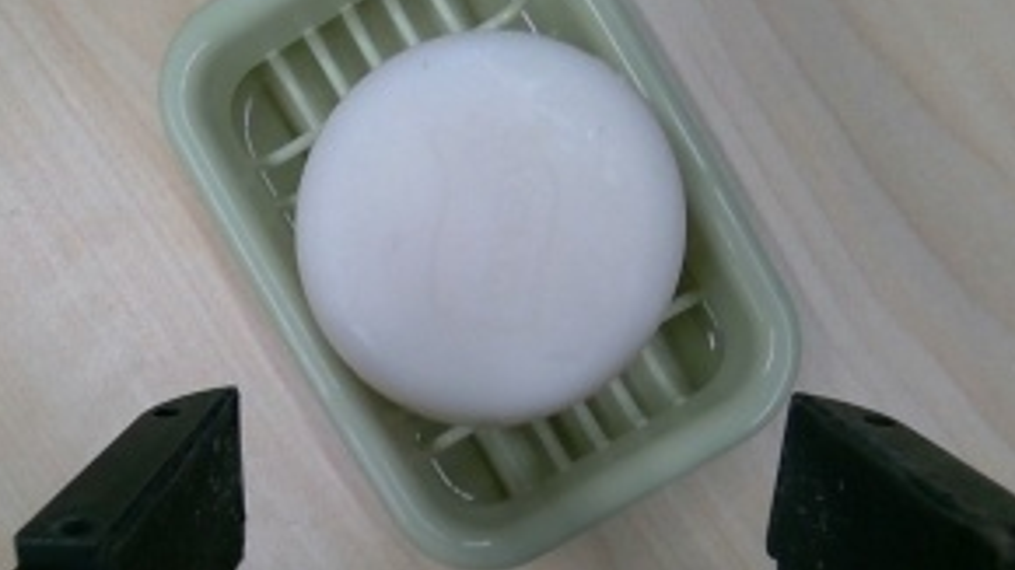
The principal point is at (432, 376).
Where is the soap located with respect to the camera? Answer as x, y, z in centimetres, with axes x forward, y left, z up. (12.1, -0.9, 2.4)
